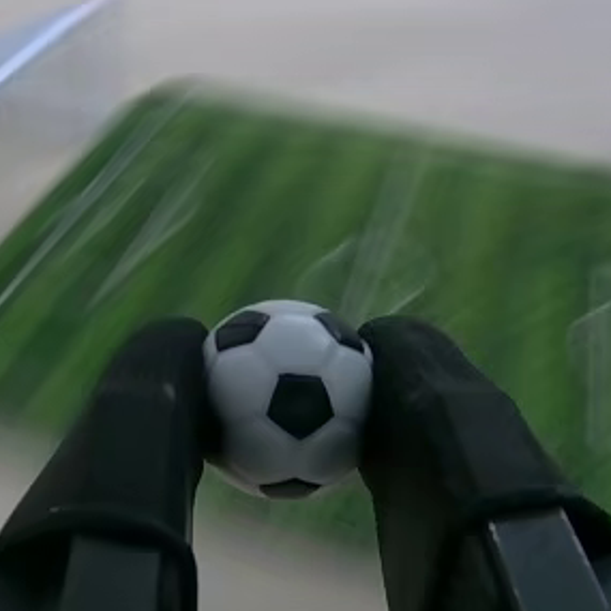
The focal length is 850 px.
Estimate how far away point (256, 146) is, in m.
0.341
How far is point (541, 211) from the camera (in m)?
0.300
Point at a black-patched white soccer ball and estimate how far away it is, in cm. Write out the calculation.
Position in the image: (288, 397)
Opposite edges: (282, 300), (301, 497)
Size in the image = √((301 - 282)² + (497 - 300)²) = 198 px
Actual size ≈ 2.1 cm
Depth = focal length · actual size / size in the image = 850 · 2.1 / 198 = 9.0 cm
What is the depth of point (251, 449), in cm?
8.7
